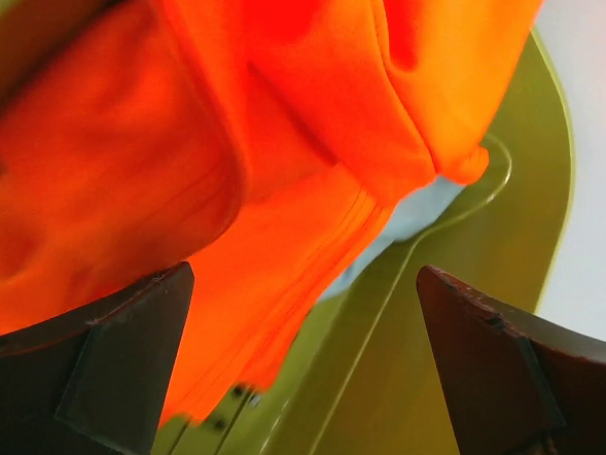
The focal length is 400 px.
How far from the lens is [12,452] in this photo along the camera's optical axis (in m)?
0.07

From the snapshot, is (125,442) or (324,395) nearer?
(125,442)

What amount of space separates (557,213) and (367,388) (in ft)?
0.58

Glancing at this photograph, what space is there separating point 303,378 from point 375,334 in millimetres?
71

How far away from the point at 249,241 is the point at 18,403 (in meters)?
0.14

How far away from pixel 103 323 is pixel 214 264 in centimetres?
9.6

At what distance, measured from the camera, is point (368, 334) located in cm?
30.7

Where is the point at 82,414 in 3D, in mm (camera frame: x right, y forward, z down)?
(-44, 81, 38)

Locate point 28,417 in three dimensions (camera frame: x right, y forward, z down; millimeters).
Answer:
(-45, 66, 31)

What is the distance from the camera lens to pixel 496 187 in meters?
0.30

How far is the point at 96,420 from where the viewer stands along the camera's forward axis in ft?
0.28

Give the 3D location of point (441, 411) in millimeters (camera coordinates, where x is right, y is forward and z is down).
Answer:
(83, 238, 110)

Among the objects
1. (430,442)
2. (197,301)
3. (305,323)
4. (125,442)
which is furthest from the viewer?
(305,323)

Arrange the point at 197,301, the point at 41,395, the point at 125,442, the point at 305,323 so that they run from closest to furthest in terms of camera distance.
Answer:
the point at 41,395
the point at 125,442
the point at 197,301
the point at 305,323

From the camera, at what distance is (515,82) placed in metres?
0.26

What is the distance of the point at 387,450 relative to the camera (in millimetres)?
248

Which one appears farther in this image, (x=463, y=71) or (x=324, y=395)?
(x=324, y=395)

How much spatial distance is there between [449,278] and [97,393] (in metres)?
0.10

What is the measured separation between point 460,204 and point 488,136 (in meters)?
0.06

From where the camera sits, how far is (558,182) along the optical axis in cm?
26.9

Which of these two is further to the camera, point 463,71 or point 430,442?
point 430,442

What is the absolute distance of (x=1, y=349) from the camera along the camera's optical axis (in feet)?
0.24

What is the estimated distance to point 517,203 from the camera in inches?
11.29
